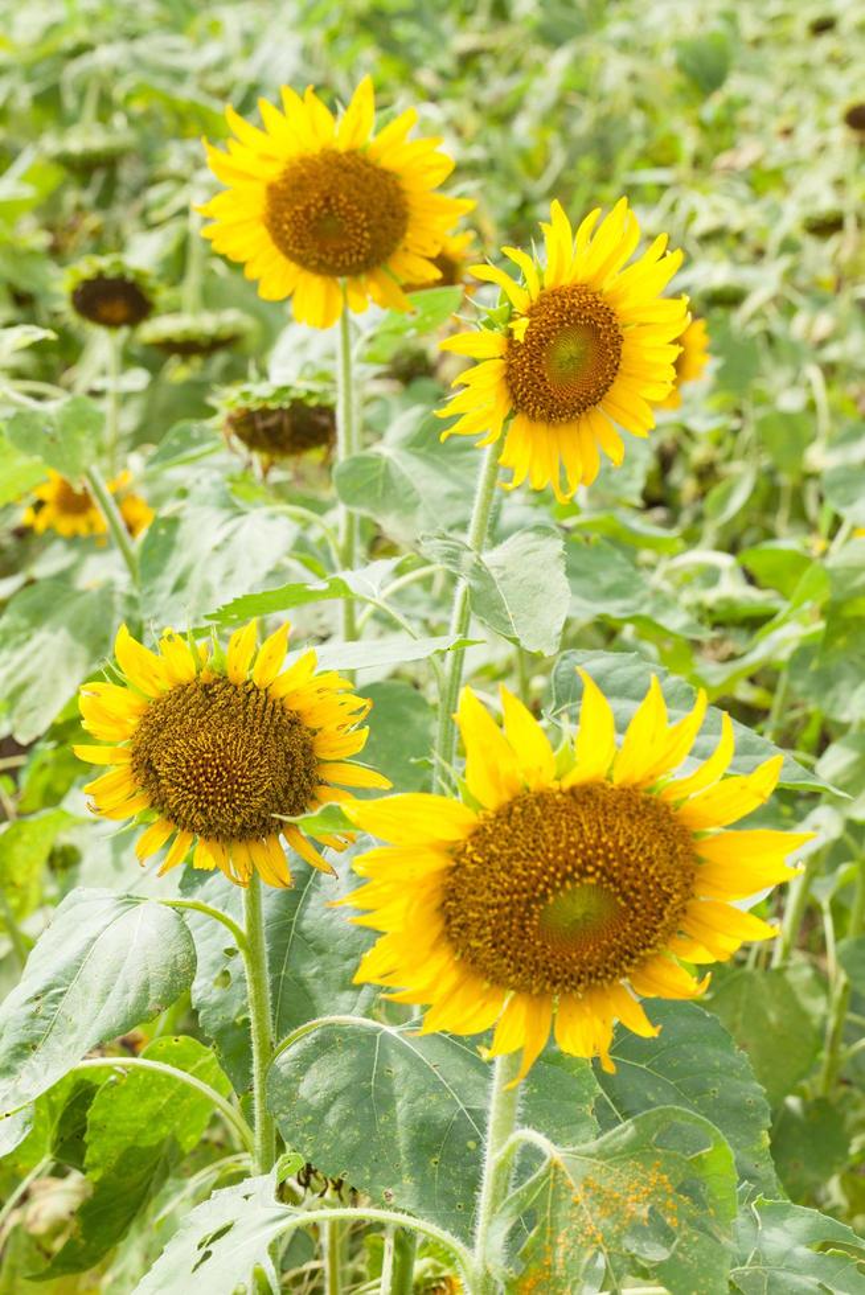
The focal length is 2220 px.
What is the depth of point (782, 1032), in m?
1.540
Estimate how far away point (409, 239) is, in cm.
144.0
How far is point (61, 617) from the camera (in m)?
1.616
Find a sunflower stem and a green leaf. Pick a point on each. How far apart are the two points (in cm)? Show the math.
Sunflower stem: at (463, 620), depth ≈ 123.8 cm
Green leaf: at (408, 1113), depth ≈ 109.9 cm
Offset across the image ≈ 24.8 cm
Depth offset = 123.8 − 109.9 = 13.9 cm
Distance = √(offset across the image² + depth offset²) = √(24.8² + 13.9²) = 28.4 cm
